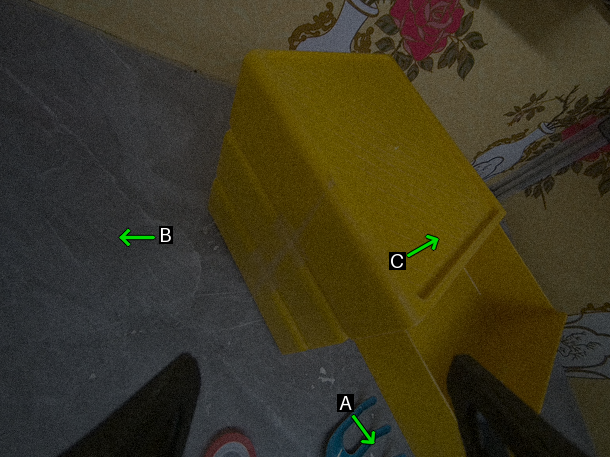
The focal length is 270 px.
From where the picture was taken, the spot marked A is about 12.8 in away.
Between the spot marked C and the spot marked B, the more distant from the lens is the spot marked B.
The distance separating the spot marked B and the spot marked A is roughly 14.7 in.
